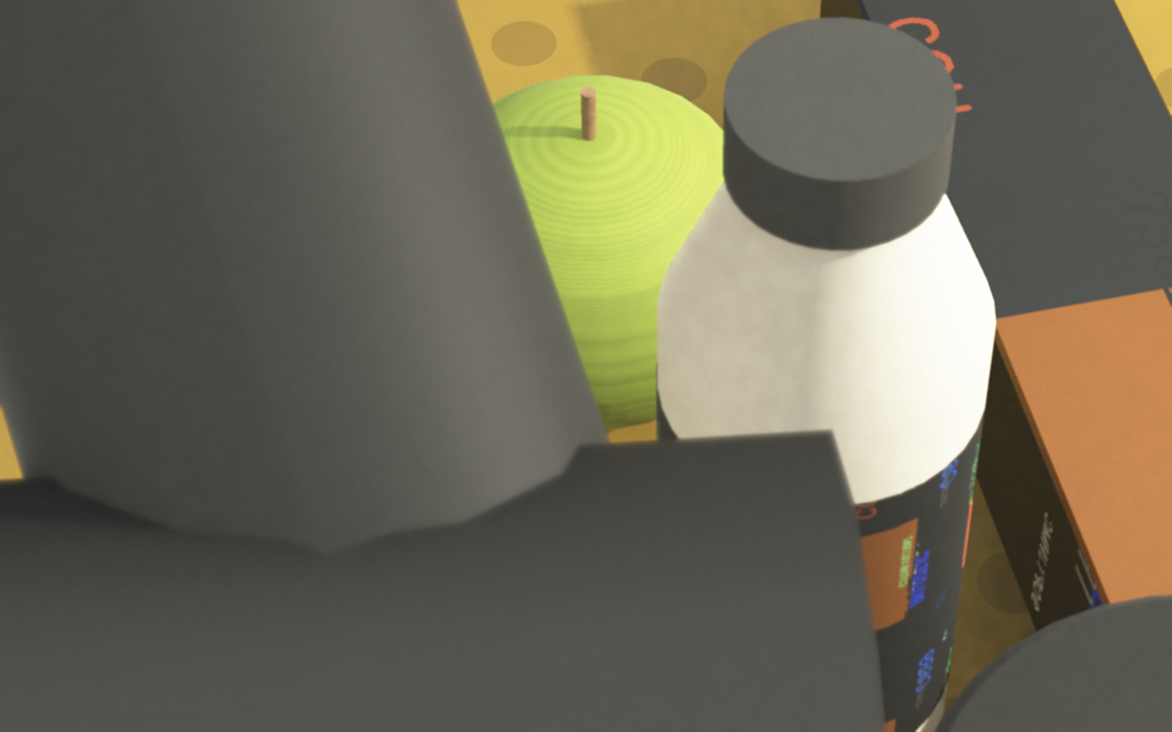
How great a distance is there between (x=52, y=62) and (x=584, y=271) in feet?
0.788

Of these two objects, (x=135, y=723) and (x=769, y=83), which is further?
(x=769, y=83)

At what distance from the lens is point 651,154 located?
1.623 ft

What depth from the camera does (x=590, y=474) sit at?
251 millimetres

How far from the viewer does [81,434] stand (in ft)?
0.823

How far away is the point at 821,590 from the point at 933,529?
0.192m

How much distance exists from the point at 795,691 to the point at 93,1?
0.082 m

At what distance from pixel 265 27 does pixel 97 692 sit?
5.8cm

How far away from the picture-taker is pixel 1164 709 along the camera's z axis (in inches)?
14.37

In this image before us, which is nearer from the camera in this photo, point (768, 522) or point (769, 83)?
point (768, 522)

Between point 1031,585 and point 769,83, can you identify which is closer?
point 769,83

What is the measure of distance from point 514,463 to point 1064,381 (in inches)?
9.86

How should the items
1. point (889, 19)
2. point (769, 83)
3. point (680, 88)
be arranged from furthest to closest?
point (680, 88) > point (889, 19) > point (769, 83)

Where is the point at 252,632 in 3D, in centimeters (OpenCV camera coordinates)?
(-2.6, 2.1, 23.6)

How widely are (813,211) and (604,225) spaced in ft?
0.358

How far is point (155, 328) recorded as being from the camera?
24.7 cm

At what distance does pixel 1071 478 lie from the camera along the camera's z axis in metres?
0.472

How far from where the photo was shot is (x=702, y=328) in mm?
406

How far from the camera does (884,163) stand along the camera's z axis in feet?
1.243

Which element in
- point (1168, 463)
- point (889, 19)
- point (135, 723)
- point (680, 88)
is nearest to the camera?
point (135, 723)

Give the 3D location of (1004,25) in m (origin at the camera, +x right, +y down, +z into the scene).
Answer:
(0.075, -0.061, 0.539)

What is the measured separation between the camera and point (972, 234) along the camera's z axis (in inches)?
19.92

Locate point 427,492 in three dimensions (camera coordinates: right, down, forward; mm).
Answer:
(-13, 10, 244)
